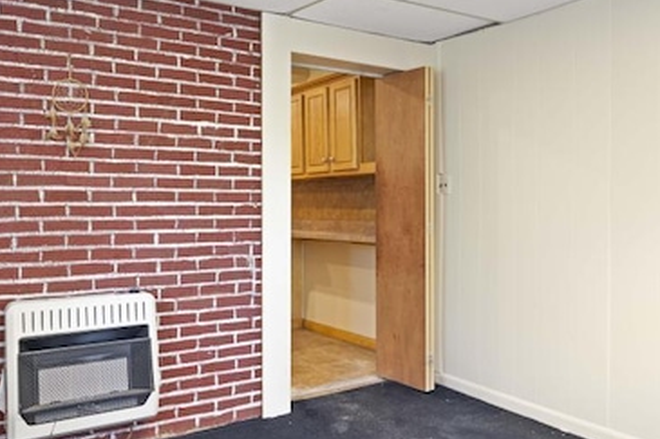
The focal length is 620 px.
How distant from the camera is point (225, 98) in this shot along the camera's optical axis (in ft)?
11.4

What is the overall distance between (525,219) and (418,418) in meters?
1.31

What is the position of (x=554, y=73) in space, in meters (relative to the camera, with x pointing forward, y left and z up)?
(3.55, -1.25, 0.82)

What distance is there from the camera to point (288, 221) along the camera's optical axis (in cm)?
370

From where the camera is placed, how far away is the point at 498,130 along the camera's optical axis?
3.87 m

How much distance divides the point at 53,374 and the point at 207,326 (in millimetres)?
879

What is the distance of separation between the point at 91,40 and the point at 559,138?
254cm

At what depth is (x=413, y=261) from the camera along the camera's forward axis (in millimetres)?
4182

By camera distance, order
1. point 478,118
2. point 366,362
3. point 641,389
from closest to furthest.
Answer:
point 641,389 < point 478,118 < point 366,362

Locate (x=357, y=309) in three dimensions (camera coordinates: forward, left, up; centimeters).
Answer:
(551, -23, -79)

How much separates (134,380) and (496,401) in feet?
7.21

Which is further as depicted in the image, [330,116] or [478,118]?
[330,116]

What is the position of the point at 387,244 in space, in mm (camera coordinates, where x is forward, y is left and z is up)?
(4405, -402, -177)

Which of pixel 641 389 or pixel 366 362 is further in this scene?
pixel 366 362

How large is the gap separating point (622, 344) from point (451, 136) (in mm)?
1658

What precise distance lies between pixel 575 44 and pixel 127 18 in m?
2.38

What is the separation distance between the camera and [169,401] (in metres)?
3.30

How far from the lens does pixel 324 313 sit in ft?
19.4

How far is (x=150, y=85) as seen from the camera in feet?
10.5

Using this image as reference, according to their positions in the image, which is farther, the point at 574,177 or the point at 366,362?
the point at 366,362

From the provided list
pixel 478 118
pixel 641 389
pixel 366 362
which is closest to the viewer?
pixel 641 389

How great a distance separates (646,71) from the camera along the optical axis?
10.2ft

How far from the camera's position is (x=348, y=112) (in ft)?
16.3
